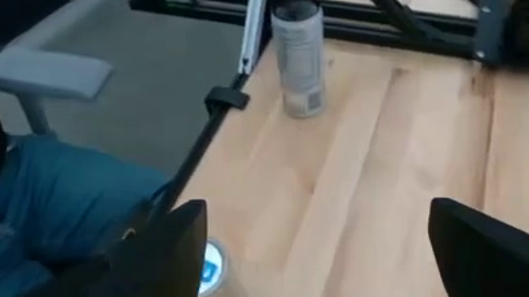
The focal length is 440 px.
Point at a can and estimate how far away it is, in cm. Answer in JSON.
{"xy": [299, 15], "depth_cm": 47.3}
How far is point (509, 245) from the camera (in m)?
0.08
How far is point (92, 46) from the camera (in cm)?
210.6
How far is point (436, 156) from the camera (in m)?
0.52
